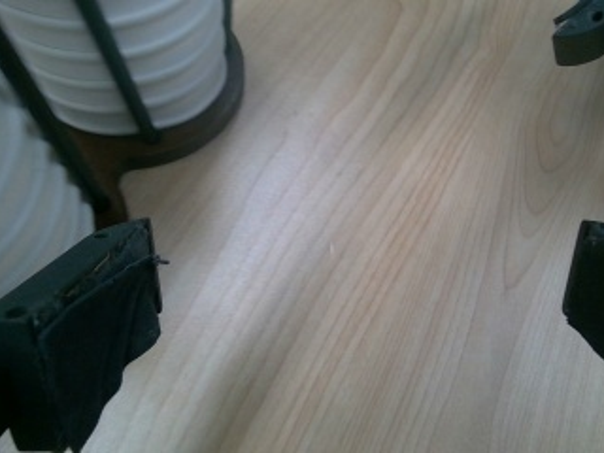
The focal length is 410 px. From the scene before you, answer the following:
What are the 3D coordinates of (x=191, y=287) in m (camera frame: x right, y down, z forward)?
(-0.045, 0.025, 0.169)

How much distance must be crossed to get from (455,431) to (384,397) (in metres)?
0.031

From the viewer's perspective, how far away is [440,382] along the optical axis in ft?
0.536

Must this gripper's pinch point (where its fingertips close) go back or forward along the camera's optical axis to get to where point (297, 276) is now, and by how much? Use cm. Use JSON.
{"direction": "forward", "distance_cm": 6.4}

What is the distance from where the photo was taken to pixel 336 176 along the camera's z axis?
0.199 m

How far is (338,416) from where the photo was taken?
6.09 inches

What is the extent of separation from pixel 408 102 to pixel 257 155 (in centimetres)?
9.1

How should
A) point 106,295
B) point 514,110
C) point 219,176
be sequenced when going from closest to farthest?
point 106,295 → point 219,176 → point 514,110

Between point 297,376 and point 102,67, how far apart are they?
13.5 cm

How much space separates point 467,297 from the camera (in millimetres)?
180

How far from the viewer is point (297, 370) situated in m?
0.160

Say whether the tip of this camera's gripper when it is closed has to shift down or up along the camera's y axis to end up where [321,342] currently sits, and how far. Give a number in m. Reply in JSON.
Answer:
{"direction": "down", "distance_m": 0.041}

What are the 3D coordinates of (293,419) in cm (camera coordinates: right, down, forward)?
(-0.3, 7.2, 15.2)

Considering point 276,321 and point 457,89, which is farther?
point 457,89

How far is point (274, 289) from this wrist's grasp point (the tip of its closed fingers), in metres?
0.069

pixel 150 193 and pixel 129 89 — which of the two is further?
pixel 150 193

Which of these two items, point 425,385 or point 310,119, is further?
point 310,119

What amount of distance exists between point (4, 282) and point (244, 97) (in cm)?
13.7

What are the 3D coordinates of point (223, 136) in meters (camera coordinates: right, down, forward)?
(-0.038, -0.044, 0.201)

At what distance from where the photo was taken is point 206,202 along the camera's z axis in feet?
0.609

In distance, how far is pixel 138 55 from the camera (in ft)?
0.479

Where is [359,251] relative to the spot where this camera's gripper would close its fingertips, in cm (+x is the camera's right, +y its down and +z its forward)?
(1.1, 0.5, 7.1)

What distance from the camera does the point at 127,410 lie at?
0.148 m

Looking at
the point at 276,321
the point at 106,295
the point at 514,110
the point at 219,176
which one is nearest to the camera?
the point at 106,295

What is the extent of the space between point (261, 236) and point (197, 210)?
0.102 feet

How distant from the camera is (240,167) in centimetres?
19.5
